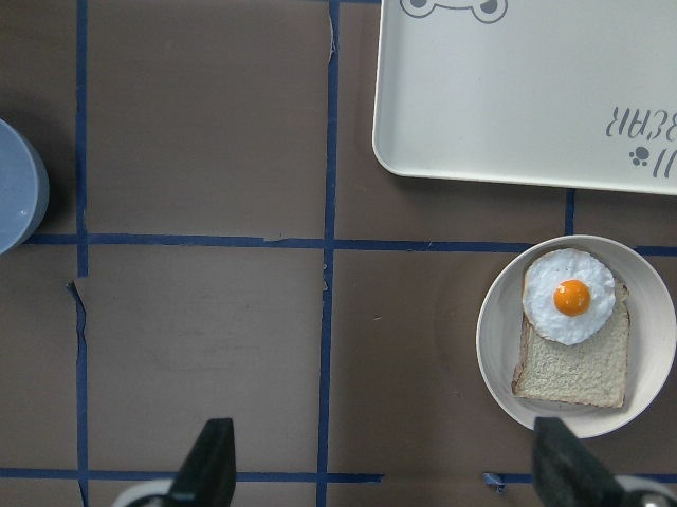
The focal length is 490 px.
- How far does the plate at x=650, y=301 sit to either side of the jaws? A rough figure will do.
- Right: 0.29 meters
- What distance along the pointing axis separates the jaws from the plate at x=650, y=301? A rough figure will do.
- 0.32 meters
